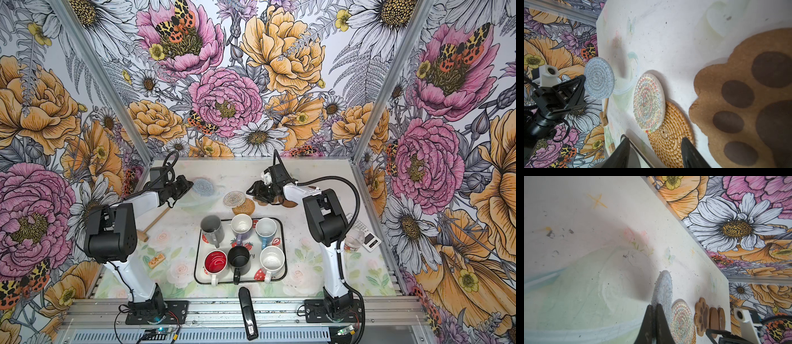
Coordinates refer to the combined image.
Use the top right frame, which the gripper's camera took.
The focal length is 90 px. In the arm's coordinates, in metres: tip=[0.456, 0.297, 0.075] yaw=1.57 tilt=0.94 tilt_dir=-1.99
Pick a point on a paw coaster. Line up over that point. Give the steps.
Paw coaster: pixel (741, 102)
Going straight down, the gripper lands at: (684, 125)
Gap right in the picture ≈ 0.055 m
Gap up in the picture ≈ 0.041 m
Picture right, in the arm's axes = (cos(yaw), sin(yaw)) = (cos(1.57), sin(1.57)) = (0.001, 1.000)
Picture up, in the arm's axes = (-sin(yaw), cos(yaw)) = (-1.000, 0.001)
Move = gap right × picture right + gap up × picture up = 0.055 × (0.001, 1.000) + 0.041 × (-1.000, 0.001) = (-0.041, 0.055) m
Goal = tip + move = (0.456, 0.297) + (-0.041, 0.055) = (0.415, 0.352) m
Length of the move = √((-0.041)² + 0.055²) = 0.069 m
Lined up before the move (within 0.02 m)? 0.069 ≥ 0.02, so no
